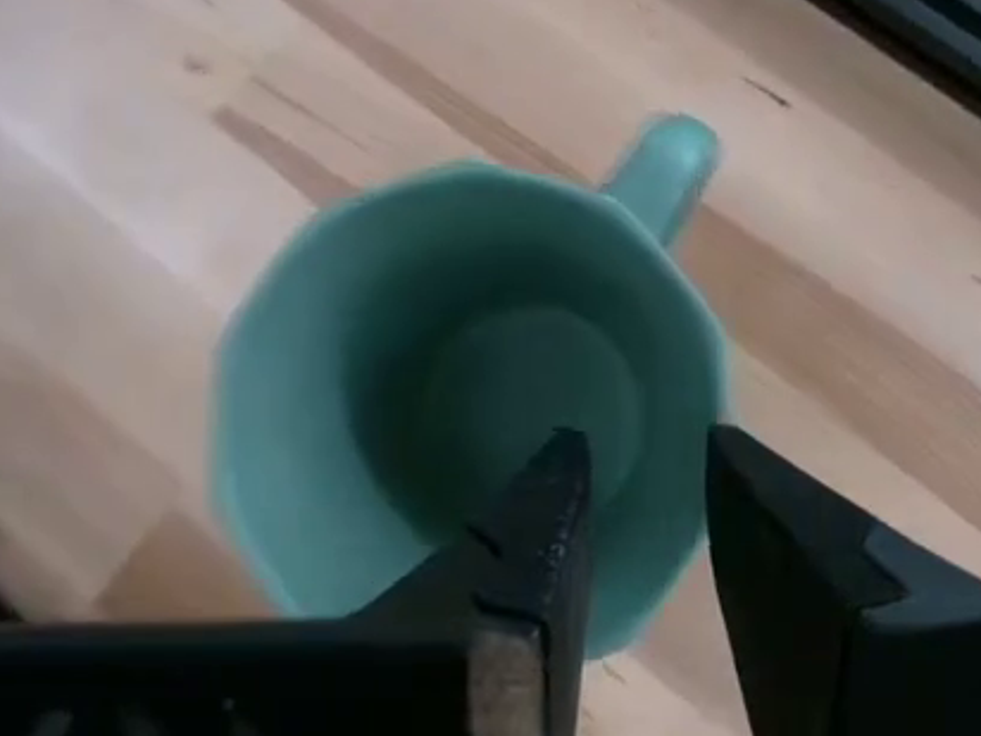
Query: Robot, how far forward along the approach axis is the handle from your fingertips?
Result: 5.2 centimeters
Query: Would the gripper still be short of the teal green mug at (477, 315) after advancing 3 centimeters in the direction it points? Yes or no?
Result: Yes
Query: Does the direction the gripper faces take it within 1 centimeter of the teal green mug? Yes or no?
Result: No
Query: Could you tell me the side and height adjustment to line the gripper up with the handle?
Result: Right: 0.4 centimeters; up: 2.9 centimeters
